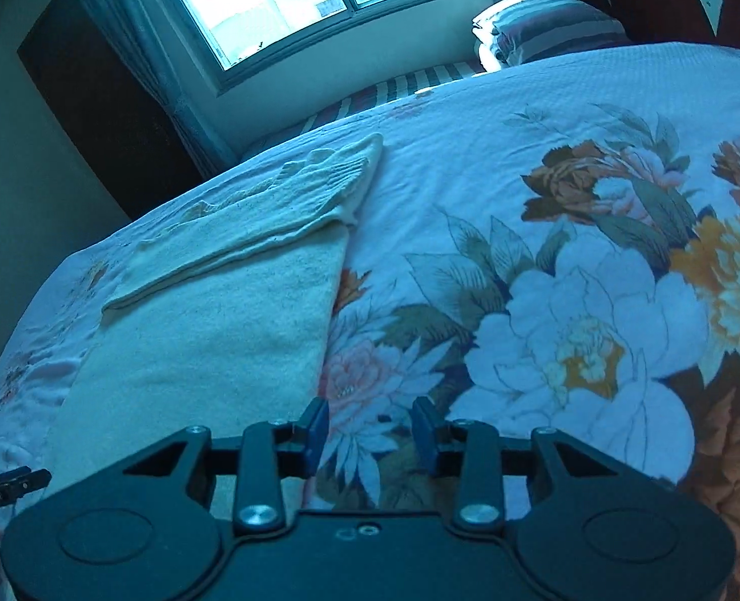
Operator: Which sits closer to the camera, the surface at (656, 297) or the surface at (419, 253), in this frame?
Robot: The surface at (656, 297).
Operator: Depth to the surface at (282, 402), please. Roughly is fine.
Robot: 199 millimetres.
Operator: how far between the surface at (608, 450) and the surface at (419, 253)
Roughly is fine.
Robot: 163 millimetres.
